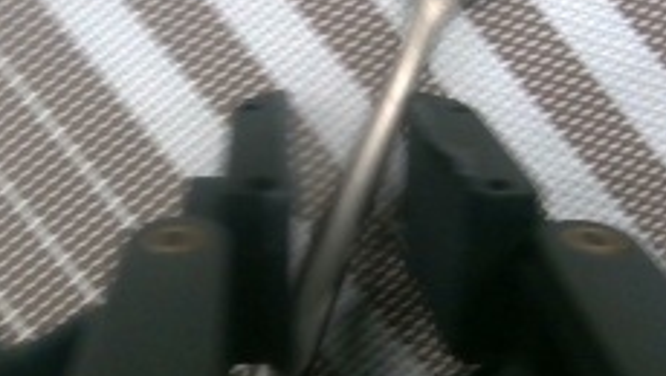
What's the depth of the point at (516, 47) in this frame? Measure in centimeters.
Approx. 11.2 cm

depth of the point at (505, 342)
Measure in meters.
Approx. 0.082 m

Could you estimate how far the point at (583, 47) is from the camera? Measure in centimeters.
Approx. 11.3 cm

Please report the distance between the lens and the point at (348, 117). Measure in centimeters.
Approx. 10.7 cm

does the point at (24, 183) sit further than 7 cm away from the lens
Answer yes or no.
Yes

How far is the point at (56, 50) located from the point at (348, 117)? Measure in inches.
Approx. 2.0 in

